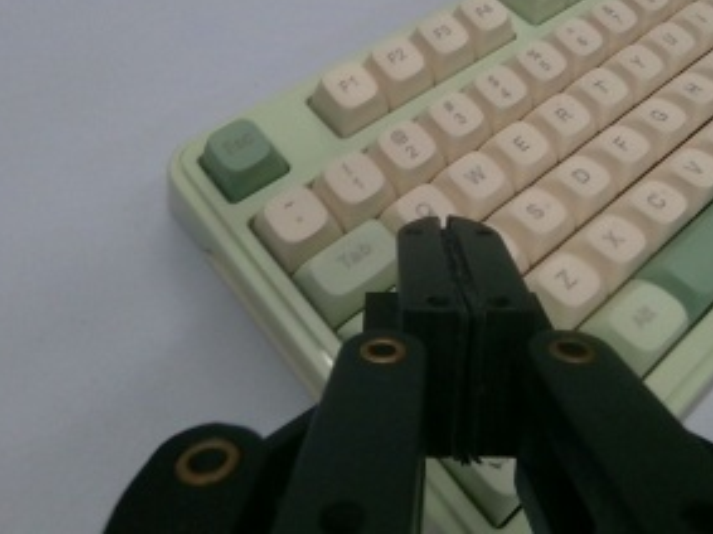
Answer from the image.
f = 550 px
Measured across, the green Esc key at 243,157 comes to 2.0 cm.
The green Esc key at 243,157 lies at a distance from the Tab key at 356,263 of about 4.3 cm.
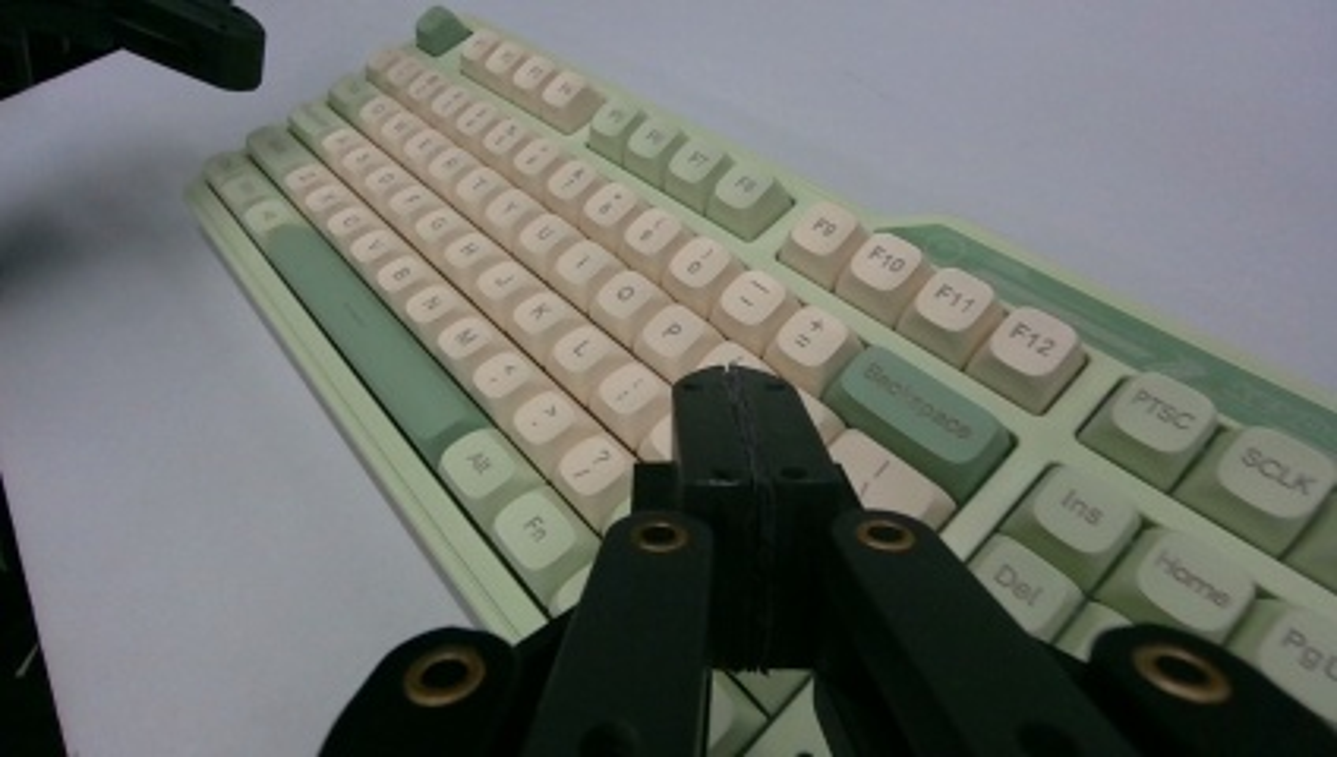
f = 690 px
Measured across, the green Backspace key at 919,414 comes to 1.7 cm.
